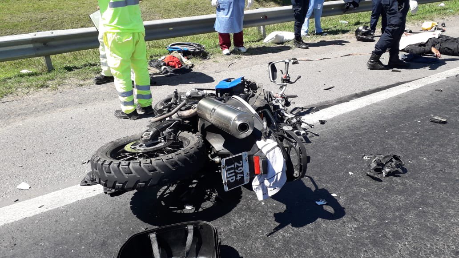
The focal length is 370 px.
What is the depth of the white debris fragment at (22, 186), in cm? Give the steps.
Edges: (16, 186), (30, 186)
True span: about 13.1 cm
Apparent span = 30 - 16 = 14 px
Depth = focal length * true span / apparent span = 370 * 13.1 / 14 = 346.2 cm
